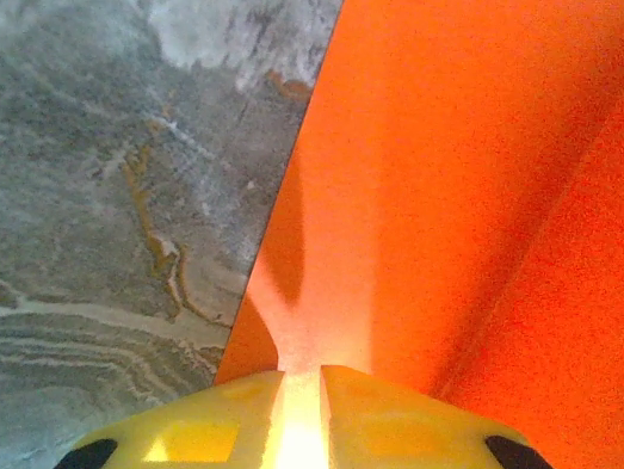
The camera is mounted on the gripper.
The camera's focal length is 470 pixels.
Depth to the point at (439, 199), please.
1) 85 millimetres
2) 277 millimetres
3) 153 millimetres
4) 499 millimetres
1
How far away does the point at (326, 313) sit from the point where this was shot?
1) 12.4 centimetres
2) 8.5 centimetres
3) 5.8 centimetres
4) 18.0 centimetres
2
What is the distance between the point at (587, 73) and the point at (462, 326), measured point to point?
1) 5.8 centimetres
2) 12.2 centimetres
1
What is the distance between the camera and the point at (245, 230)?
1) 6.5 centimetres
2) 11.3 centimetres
1
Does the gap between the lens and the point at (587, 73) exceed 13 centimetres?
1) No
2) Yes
1
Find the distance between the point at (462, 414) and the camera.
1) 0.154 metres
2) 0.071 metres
2
